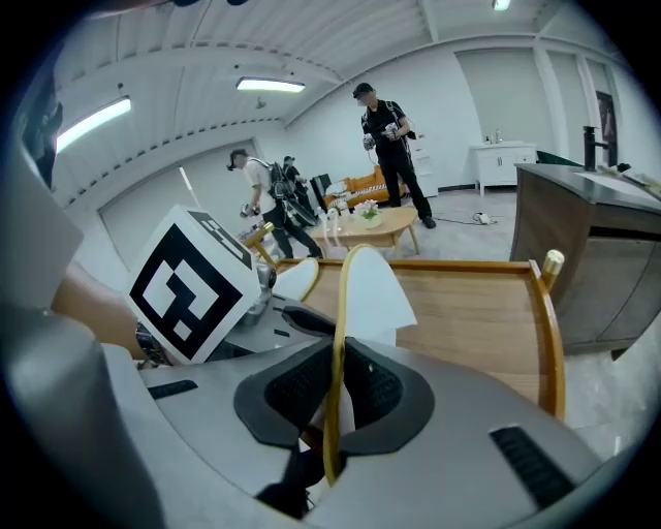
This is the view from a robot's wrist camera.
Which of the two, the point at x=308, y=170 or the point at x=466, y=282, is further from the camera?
point at x=308, y=170
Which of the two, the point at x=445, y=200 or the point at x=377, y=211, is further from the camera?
point at x=445, y=200
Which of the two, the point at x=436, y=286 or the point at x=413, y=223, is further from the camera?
point at x=413, y=223
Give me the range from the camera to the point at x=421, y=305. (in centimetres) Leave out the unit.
20.7
